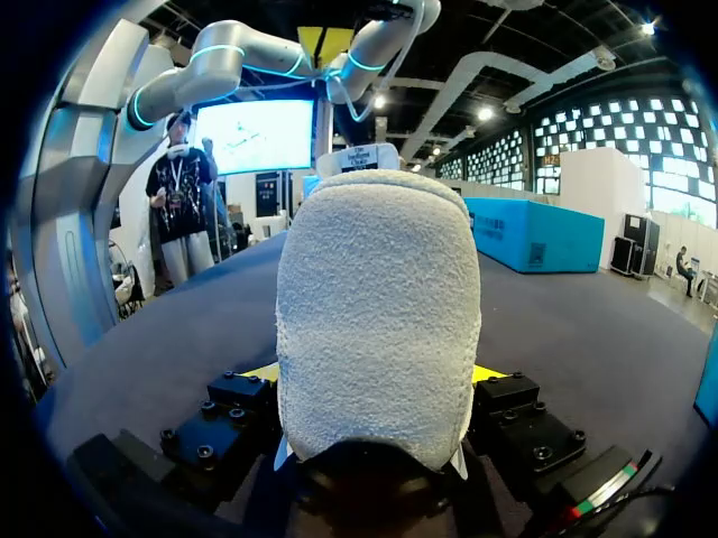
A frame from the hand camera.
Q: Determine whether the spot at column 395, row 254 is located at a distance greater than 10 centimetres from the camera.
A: No.
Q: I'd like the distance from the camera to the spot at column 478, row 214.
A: 56.2 centimetres.
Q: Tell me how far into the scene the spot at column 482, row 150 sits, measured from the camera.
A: 645.1 centimetres.
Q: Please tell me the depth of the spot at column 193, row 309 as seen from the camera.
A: 24.0 centimetres.
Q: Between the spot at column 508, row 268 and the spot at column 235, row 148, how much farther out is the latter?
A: 101.9 centimetres.
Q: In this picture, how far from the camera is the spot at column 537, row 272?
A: 39.7 centimetres.
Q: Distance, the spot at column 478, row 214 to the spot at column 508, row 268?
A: 19.7 centimetres.
